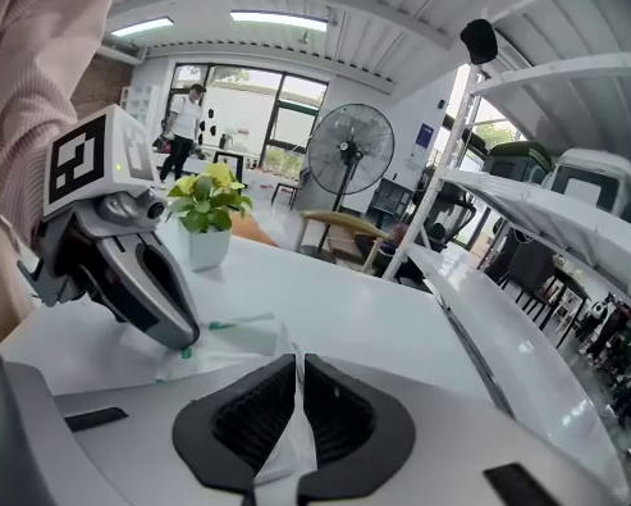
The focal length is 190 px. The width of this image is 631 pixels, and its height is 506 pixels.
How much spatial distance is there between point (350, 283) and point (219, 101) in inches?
191.57

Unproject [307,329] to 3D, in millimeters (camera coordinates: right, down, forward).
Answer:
(-9, 102, 245)

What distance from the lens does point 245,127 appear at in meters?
3.50

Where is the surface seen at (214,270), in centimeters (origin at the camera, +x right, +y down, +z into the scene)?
(-16.1, 2.8, 28.3)

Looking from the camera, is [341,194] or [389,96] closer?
[341,194]

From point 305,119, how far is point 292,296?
165.38 inches

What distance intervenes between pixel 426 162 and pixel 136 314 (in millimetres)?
4775

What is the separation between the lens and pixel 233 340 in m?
0.15

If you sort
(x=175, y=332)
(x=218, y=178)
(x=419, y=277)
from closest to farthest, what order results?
(x=175, y=332) < (x=218, y=178) < (x=419, y=277)

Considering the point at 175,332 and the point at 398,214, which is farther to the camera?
the point at 398,214

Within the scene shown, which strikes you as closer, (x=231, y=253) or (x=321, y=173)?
(x=231, y=253)

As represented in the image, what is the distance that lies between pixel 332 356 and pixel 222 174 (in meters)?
0.28

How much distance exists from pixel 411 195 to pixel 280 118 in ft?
10.19

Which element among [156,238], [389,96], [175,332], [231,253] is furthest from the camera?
[389,96]

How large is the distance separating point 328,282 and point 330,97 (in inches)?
166.62

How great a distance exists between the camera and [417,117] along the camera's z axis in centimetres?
330.6

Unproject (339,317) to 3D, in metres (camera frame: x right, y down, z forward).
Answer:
(0.039, 0.099, 0.289)

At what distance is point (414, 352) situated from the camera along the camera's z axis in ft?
0.87

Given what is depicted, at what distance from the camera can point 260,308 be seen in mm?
250

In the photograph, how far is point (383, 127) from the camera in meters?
1.36

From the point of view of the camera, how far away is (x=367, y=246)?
1372 millimetres

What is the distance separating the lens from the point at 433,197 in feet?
2.61

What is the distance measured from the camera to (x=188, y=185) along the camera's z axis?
0.22m
